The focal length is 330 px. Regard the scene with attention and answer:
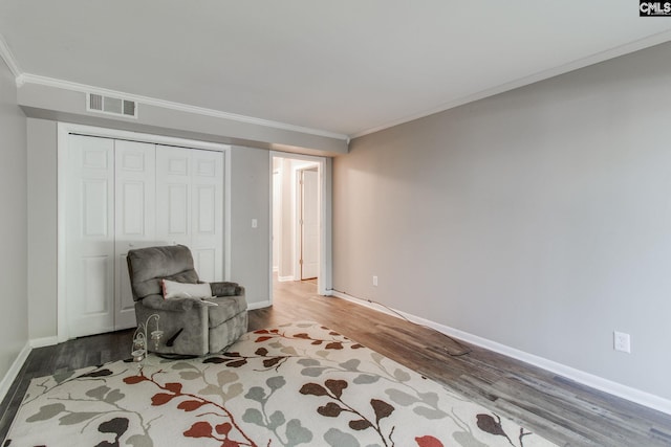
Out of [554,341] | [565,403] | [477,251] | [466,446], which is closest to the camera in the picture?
[466,446]

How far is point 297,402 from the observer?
2.16 m

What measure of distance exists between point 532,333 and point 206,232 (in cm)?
360

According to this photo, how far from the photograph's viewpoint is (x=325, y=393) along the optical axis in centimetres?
228

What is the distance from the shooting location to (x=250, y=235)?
4.38 m

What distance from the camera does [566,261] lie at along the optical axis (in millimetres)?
2633

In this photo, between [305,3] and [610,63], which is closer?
[305,3]

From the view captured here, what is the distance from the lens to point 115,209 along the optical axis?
3518 millimetres

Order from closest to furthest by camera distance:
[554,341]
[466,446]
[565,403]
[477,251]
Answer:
[466,446], [565,403], [554,341], [477,251]

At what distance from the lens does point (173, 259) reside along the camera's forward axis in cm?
329

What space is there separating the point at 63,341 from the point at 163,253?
4.23 ft

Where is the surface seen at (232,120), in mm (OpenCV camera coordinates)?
(-1179, -1173, 3799)

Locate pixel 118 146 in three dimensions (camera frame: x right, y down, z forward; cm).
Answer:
(-229, -82, 352)

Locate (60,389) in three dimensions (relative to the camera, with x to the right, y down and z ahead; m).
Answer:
(-1.90, 1.15, 2.30)

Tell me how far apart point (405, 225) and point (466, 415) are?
89.4 inches

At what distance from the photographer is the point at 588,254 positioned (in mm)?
2514

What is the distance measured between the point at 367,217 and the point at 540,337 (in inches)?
95.6

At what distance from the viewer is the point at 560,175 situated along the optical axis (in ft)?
8.73

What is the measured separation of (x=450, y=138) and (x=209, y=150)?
2822 millimetres

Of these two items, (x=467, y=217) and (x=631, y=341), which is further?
(x=467, y=217)

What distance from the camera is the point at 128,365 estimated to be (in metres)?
2.67

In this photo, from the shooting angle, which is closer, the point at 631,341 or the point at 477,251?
the point at 631,341

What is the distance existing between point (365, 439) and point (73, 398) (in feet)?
6.33
